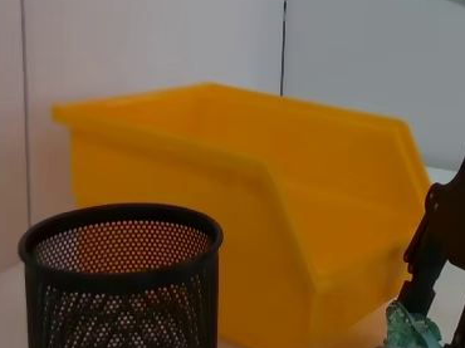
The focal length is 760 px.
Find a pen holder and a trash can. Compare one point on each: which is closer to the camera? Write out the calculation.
Pen holder: at (122, 312), depth ≈ 29.3 cm
Trash can: at (248, 187), depth ≈ 40.0 cm
Depths: 29.3 < 40.0
Answer: pen holder
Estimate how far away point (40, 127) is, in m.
0.537
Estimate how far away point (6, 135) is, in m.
0.509
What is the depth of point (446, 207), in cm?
38.7
